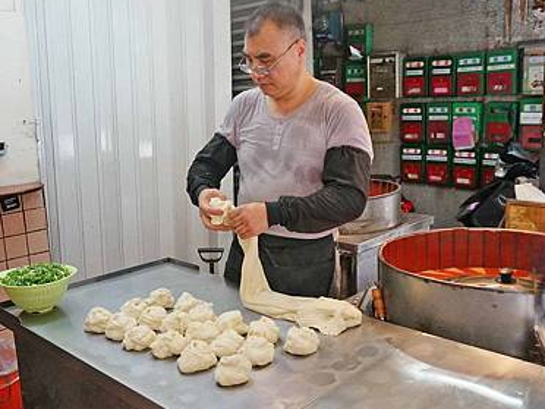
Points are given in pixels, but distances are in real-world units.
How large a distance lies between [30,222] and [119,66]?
3.28 feet

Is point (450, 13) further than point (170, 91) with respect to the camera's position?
Yes

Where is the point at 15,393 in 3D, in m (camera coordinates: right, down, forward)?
(-1.13, 0.83, 2.49)

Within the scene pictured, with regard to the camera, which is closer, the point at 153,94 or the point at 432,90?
the point at 153,94

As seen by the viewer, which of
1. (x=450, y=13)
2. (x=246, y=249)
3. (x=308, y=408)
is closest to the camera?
(x=308, y=408)

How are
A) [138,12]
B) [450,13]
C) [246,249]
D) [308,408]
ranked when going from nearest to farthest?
[308,408] < [246,249] < [138,12] < [450,13]

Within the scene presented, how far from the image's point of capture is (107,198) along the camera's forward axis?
10.8 feet

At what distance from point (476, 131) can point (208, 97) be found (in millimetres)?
1942

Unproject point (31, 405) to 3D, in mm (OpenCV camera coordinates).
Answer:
(-690, 575, 1627)

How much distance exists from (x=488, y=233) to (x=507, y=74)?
2.53 metres

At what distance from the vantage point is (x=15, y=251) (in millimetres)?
2910

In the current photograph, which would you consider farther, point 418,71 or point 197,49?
point 418,71

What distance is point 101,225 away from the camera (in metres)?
3.31

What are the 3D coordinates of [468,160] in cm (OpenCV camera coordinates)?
(141, -32, 425)

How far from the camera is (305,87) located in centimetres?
198

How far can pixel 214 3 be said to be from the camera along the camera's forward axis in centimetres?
351

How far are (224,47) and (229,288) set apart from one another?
2153mm

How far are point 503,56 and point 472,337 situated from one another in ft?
10.1

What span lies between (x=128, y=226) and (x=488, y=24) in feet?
9.17

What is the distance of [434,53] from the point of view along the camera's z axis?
433cm

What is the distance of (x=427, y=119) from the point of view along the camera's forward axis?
14.4ft

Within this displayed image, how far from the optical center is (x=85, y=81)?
3.12m

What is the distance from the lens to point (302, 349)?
1.31 metres
